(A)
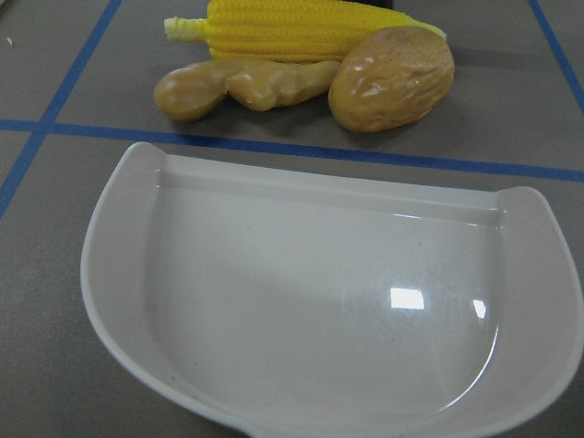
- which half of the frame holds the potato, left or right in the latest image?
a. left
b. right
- b
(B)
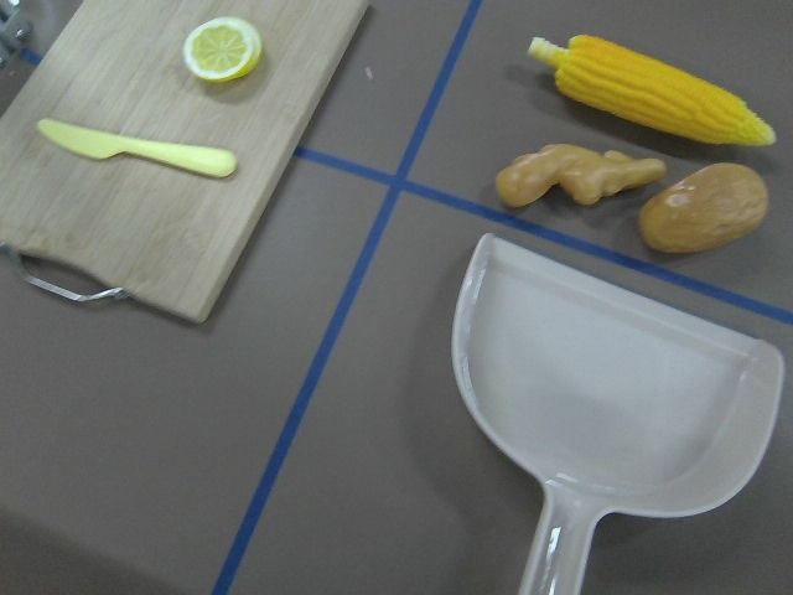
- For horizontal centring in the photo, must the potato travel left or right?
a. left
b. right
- a
